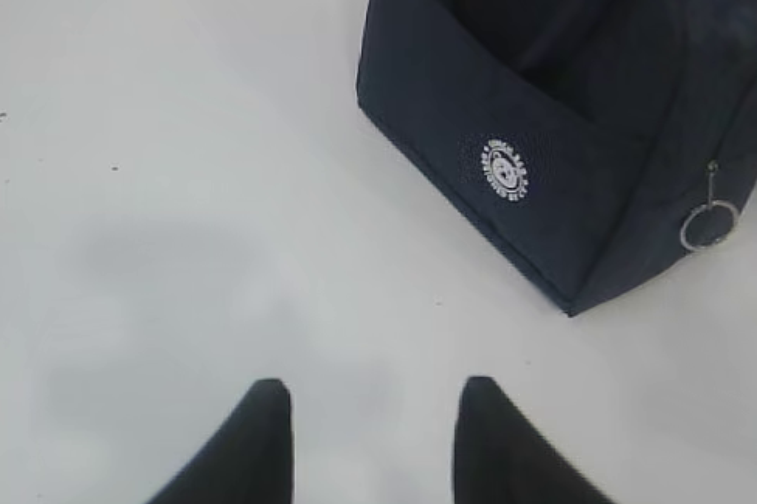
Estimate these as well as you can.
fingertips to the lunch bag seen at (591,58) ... 9.9 in.
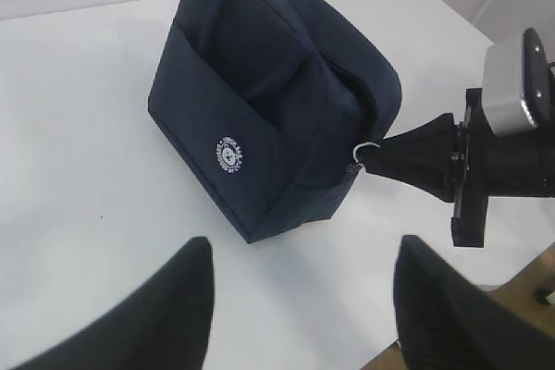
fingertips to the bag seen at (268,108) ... 10.9 in.
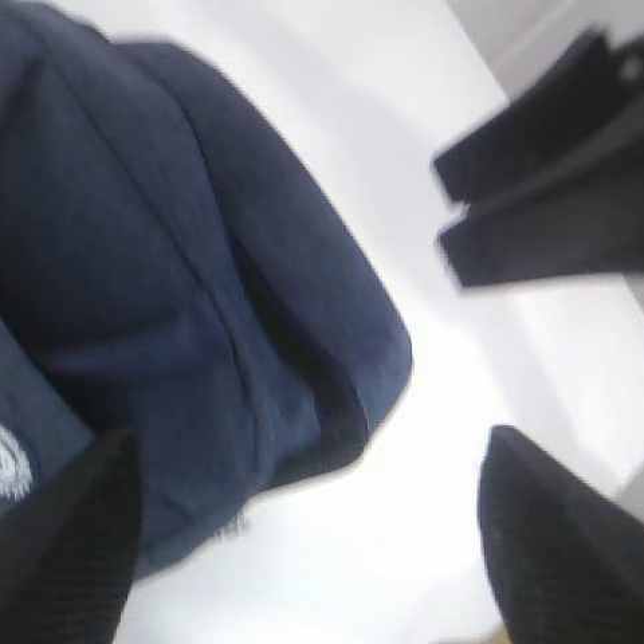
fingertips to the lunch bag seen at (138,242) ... 4.3 in.
